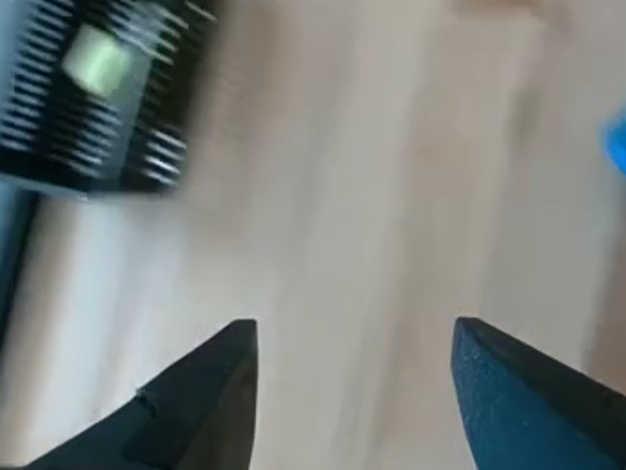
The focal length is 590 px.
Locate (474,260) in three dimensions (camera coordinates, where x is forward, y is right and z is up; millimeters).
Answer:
(232, 64, -10)

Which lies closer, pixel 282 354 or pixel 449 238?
pixel 449 238

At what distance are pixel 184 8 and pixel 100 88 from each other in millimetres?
66

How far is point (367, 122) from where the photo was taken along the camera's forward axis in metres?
0.268

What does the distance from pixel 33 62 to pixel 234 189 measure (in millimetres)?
150

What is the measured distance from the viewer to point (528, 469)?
0.252 feet

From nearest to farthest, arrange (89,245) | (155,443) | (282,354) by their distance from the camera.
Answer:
(155,443) < (282,354) < (89,245)

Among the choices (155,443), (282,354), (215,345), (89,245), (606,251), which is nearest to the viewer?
(155,443)

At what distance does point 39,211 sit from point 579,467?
380 mm

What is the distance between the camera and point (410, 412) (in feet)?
0.767

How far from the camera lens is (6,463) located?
353 millimetres

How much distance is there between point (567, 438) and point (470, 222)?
0.173 m

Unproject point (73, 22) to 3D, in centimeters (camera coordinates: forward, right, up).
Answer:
(35.2, -14.4, 12.7)

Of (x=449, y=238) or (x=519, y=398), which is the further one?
(x=449, y=238)

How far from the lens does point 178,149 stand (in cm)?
32.1

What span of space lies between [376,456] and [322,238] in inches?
3.79

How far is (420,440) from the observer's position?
0.230 metres

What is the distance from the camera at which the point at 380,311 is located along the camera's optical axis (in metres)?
0.248

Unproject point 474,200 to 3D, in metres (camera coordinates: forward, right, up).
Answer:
(0.236, 0.065, 0.014)

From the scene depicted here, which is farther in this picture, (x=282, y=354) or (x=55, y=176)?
(x=55, y=176)

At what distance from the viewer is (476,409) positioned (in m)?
0.093

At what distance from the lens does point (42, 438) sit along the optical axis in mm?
342

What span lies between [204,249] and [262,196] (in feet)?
0.140
